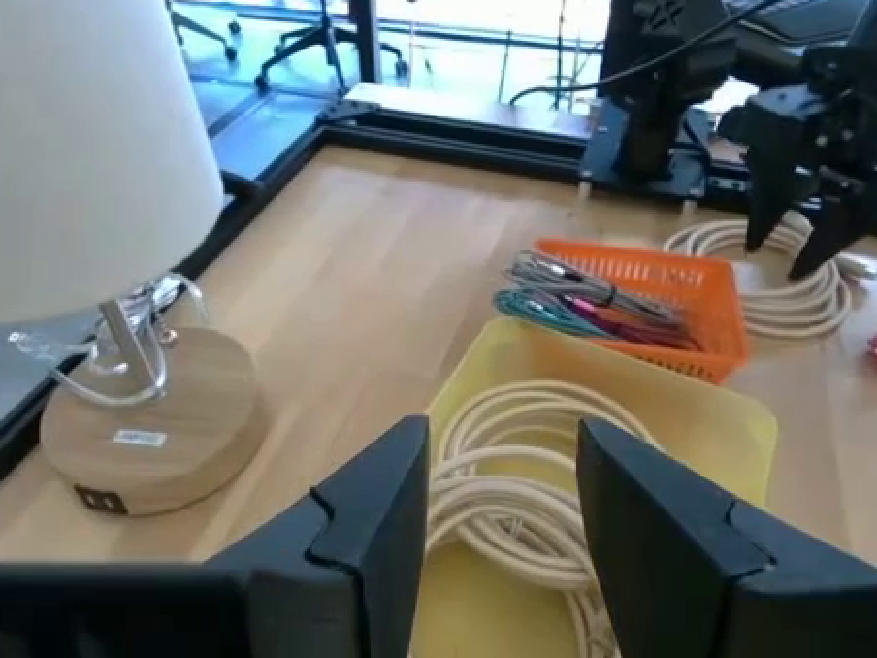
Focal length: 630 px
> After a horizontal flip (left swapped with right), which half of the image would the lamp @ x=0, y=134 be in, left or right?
Right
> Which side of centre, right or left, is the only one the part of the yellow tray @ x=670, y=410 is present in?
Right
